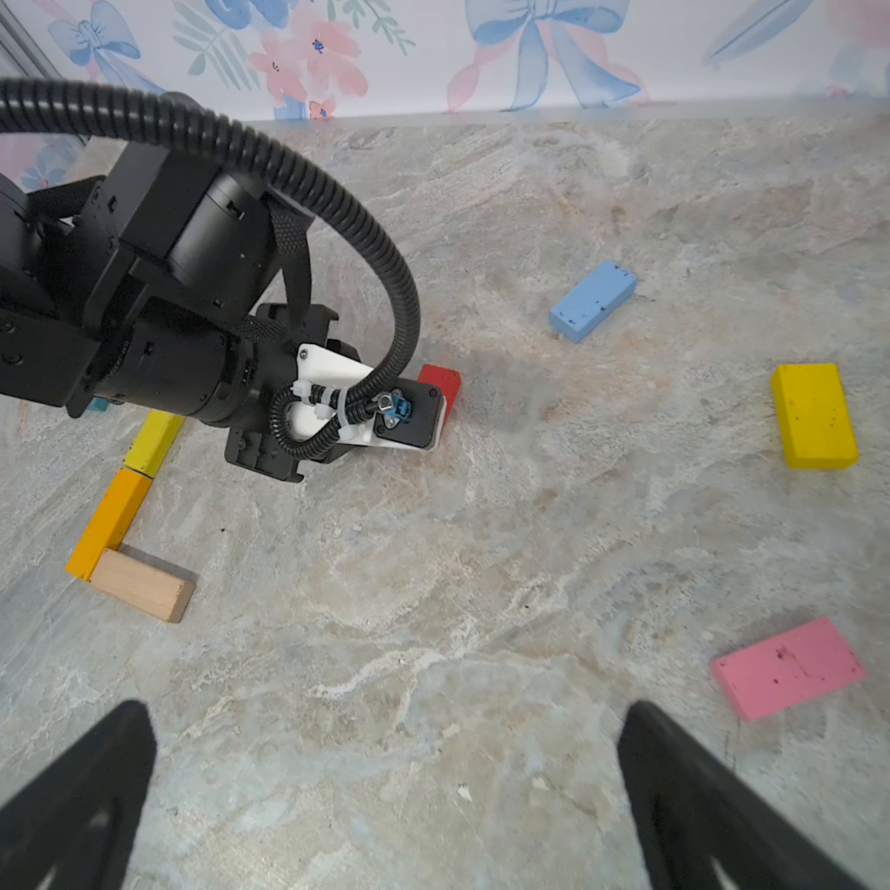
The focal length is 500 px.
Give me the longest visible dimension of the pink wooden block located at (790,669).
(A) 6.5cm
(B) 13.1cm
(A) 6.5cm

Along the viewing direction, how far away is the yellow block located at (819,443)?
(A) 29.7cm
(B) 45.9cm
(A) 29.7cm

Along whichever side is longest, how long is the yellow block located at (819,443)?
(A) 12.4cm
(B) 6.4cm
(B) 6.4cm

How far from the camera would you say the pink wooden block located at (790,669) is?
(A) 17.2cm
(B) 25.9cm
(B) 25.9cm

